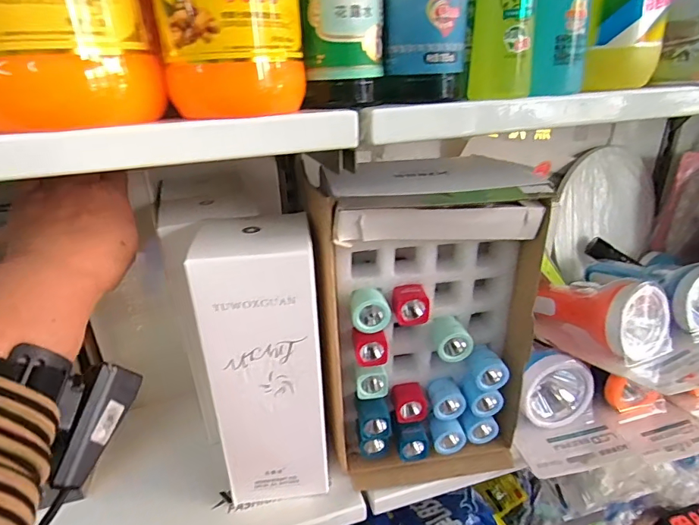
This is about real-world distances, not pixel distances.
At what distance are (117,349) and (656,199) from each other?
0.79 metres

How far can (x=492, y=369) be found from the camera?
0.38m

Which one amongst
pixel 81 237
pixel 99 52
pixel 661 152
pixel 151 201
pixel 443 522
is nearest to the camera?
pixel 99 52

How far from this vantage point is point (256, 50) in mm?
223

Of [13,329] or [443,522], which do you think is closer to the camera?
[13,329]

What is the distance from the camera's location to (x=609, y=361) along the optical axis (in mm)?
417

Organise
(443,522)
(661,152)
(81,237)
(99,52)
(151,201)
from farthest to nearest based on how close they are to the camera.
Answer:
(661,152) > (443,522) > (151,201) > (81,237) > (99,52)

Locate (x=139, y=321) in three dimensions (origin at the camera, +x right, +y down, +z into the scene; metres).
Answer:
(-0.226, 0.063, 0.466)

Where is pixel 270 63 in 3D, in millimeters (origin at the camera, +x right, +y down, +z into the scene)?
(-42, -105, 228)

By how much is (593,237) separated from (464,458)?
0.42 m

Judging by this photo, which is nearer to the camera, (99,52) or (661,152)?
(99,52)

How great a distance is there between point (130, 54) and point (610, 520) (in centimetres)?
89.1

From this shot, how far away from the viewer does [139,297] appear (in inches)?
18.30

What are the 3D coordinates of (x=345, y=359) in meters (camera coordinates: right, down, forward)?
(-0.004, 0.085, 0.378)

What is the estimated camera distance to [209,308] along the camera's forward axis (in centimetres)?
29.5

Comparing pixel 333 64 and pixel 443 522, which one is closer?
pixel 333 64

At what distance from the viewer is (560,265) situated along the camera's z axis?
634 mm

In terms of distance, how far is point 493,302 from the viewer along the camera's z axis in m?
0.39

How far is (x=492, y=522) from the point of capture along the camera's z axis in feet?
1.65

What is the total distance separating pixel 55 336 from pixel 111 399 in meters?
0.05

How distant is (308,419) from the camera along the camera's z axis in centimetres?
34.8

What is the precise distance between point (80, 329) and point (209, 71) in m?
0.16

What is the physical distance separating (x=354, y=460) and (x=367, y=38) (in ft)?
1.15
